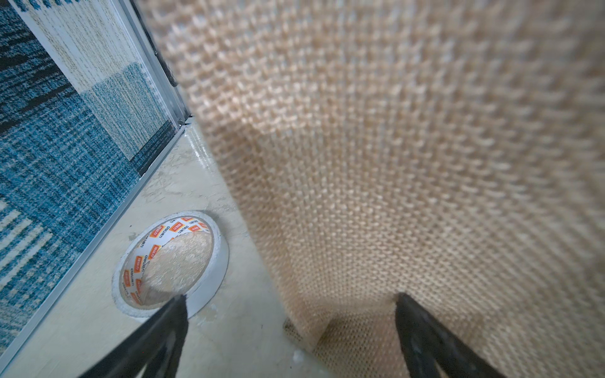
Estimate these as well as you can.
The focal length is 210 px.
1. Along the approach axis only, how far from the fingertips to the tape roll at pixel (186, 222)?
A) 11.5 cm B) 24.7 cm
A
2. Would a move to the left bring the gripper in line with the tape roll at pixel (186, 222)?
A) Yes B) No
A
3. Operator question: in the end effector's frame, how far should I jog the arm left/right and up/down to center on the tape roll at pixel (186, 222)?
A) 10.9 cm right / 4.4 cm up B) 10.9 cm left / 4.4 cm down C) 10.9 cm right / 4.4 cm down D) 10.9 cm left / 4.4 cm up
B
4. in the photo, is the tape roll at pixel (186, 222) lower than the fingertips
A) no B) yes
A
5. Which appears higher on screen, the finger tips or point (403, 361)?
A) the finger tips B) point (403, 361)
A
